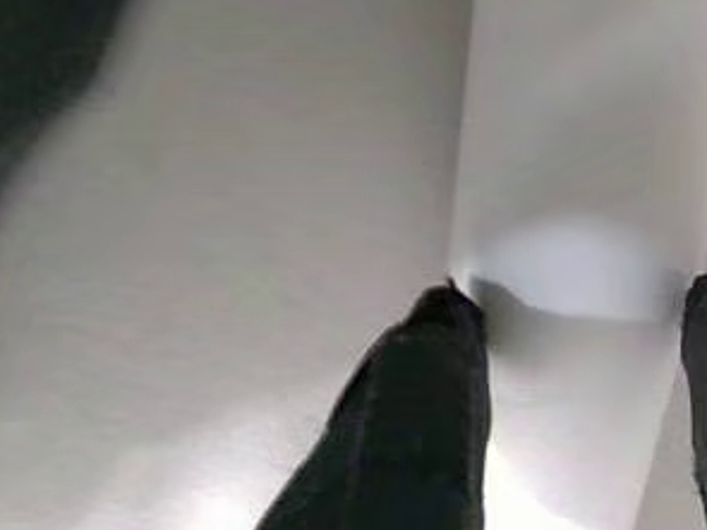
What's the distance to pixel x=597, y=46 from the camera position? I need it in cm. 8.2
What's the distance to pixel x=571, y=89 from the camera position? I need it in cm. 8.4
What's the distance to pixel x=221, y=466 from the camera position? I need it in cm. 15.7
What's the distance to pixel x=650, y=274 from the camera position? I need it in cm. 9.3
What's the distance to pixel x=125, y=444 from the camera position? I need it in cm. 15.8
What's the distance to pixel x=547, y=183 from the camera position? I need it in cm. 8.9
